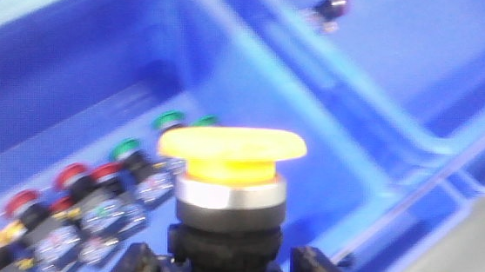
1. How broad is the yellow push button at (x=223, y=155)?
1.4 cm
2. How much length does the yellow push button at (x=223, y=155) have?
3.4 cm
3. What depth does the camera see the yellow push button at (x=223, y=155) at?
10.0 cm
